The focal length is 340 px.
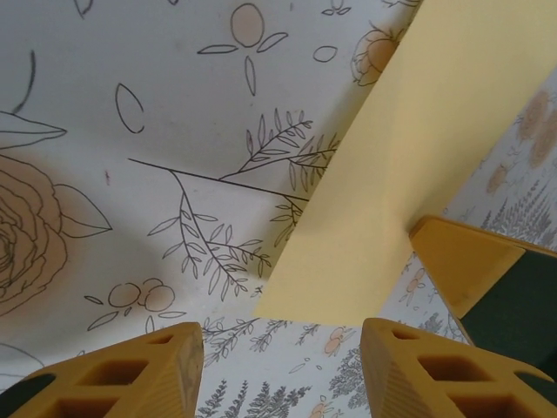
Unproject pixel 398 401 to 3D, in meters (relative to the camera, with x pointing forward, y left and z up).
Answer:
(0.067, -0.025, -0.038)

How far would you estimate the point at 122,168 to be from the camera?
7.9cm

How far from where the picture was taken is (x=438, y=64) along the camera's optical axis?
0.124 m

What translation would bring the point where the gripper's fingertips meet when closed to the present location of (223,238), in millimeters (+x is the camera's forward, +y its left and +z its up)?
(11, 18, 26)

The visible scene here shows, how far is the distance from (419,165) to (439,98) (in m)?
0.027

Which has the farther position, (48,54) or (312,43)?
(312,43)

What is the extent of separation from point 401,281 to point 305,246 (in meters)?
0.089

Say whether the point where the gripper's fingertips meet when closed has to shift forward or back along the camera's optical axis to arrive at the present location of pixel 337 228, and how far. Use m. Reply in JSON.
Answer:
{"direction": "forward", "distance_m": 0.039}

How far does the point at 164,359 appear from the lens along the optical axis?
70 mm

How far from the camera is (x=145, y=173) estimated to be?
8.3 cm

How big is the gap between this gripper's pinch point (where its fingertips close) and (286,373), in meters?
0.079

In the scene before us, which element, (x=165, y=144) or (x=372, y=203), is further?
(x=372, y=203)

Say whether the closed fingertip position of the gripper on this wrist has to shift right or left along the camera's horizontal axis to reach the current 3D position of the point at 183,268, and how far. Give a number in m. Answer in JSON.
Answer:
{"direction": "left", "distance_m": 0.029}

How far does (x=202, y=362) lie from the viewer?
0.096 metres

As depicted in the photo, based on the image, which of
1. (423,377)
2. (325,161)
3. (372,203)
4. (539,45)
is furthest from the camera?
(539,45)

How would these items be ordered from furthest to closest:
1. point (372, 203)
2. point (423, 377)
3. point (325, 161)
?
point (372, 203) > point (325, 161) > point (423, 377)

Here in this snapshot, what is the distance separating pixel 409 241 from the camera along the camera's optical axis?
0.556ft

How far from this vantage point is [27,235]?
0.073 meters

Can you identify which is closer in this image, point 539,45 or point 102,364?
point 102,364

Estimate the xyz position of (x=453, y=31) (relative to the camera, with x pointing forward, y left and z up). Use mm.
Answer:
(122, -65, 64)

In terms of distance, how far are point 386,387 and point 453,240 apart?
91mm

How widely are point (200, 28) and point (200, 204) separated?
43 mm

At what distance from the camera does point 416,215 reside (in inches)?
6.38

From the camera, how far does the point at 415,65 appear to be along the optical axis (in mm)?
118

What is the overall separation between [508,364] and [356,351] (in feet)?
0.454

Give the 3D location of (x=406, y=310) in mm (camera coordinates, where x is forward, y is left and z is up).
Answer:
(209, -80, -62)

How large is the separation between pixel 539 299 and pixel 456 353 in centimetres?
8.2
